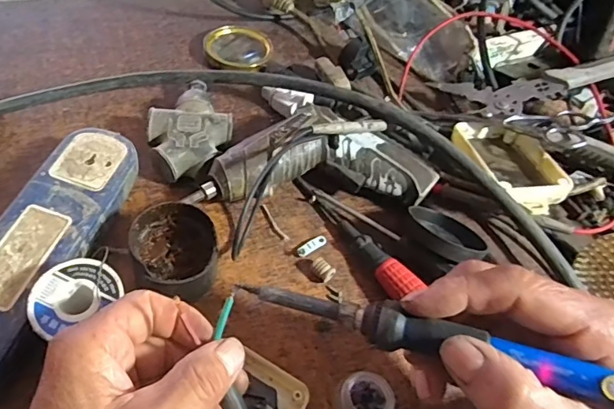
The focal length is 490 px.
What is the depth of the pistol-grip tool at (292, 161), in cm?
37.0
